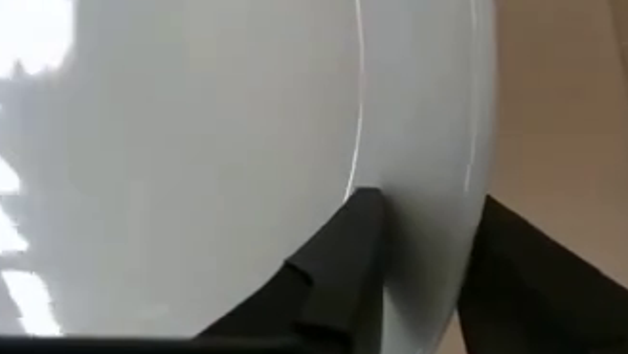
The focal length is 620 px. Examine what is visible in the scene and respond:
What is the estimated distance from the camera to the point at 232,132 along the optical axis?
0.151 m

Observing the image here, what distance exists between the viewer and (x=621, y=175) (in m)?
0.137

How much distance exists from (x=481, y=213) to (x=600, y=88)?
0.061 meters

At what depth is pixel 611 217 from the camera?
0.140 m

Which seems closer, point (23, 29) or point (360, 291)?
point (360, 291)

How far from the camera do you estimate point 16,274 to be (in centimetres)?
18.3

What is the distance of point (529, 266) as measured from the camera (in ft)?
0.249

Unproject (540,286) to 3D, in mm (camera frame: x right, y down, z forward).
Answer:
(26, 12, 71)

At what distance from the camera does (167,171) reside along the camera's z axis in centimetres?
16.0

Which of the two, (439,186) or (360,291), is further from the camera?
(439,186)

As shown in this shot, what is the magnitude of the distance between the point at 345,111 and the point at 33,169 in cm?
9.3

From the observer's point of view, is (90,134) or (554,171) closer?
(554,171)

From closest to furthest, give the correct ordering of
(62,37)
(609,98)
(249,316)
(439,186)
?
1. (249,316)
2. (439,186)
3. (609,98)
4. (62,37)

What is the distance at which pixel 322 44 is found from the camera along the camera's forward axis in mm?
137

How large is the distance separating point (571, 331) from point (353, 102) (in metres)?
0.083

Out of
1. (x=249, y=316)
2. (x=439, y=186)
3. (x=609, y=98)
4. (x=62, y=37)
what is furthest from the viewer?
(x=62, y=37)

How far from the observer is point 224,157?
153mm

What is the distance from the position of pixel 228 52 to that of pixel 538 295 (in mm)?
100

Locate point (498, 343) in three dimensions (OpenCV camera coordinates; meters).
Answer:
(0.023, 0.021, 0.079)

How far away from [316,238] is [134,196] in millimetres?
91

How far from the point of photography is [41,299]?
0.591 feet

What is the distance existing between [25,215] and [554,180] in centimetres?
14.2

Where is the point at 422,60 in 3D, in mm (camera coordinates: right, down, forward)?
(21, -23, 119)
